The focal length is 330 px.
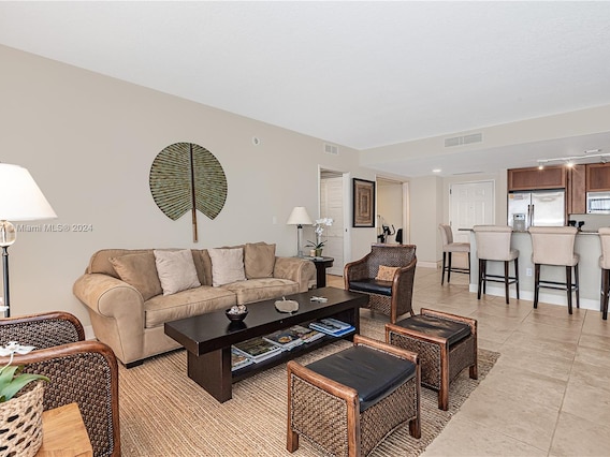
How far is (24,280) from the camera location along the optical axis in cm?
282

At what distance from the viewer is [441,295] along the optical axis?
5054 mm

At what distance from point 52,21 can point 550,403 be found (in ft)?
14.2

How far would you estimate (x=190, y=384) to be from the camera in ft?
7.78

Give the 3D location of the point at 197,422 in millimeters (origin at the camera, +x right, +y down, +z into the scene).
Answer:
(-638, 1144, 1937)

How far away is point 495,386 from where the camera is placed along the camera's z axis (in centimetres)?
235

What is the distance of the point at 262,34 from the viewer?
101 inches

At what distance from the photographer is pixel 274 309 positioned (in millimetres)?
2738

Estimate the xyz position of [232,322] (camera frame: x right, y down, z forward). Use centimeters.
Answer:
(-52, 67, 235)

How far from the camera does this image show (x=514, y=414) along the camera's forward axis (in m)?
2.01

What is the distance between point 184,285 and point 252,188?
1867 mm

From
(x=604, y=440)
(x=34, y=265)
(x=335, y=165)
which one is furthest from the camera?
(x=335, y=165)

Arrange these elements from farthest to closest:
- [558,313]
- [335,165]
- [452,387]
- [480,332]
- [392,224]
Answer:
[392,224] > [335,165] > [558,313] > [480,332] > [452,387]

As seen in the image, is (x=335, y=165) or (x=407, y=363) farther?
(x=335, y=165)

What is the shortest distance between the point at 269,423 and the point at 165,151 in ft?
9.99

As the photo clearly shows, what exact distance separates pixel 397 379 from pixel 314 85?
296 cm

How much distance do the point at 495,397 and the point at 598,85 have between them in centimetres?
348

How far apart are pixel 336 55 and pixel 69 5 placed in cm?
199

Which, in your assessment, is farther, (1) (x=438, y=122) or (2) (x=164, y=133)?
(1) (x=438, y=122)

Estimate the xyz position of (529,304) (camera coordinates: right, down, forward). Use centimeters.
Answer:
(304, 102, 453)

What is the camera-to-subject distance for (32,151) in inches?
113

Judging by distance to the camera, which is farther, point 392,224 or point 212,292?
point 392,224

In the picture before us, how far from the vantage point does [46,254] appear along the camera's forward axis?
2.94 meters
